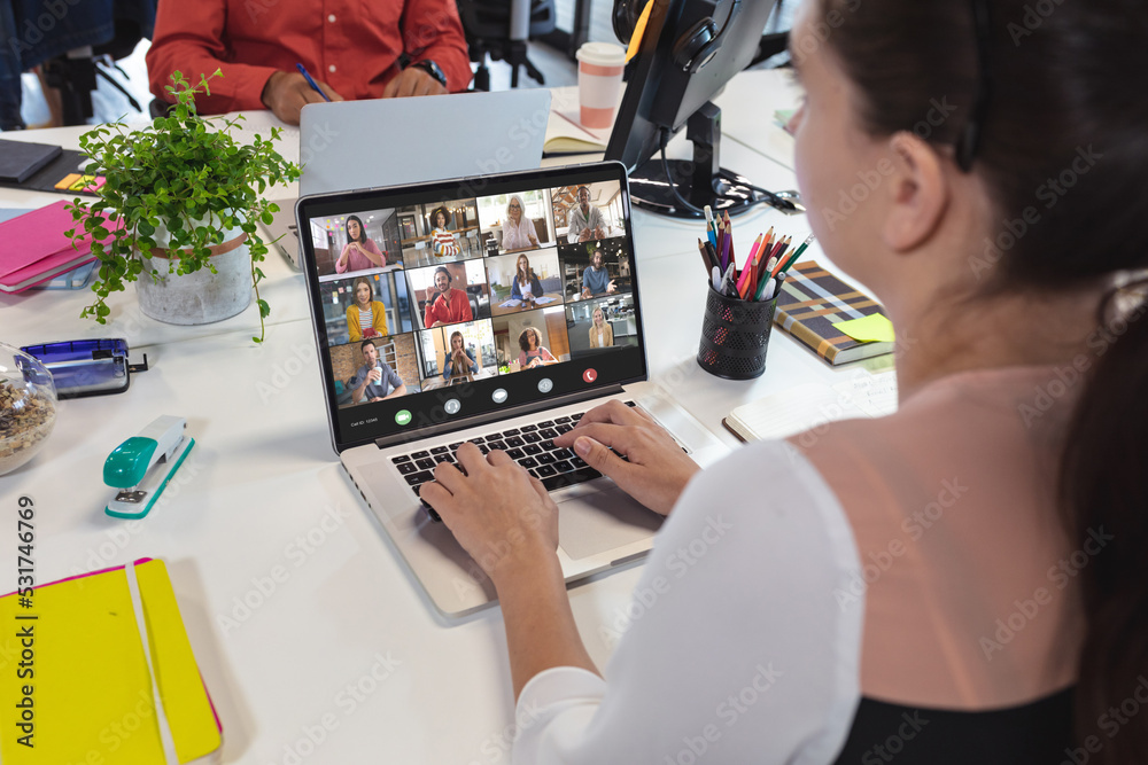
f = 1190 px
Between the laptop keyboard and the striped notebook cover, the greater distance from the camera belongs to the striped notebook cover.
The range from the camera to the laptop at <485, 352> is 123 centimetres.
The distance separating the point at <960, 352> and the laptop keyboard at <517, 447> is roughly 49 centimetres.
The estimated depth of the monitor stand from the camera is 178 centimetres.
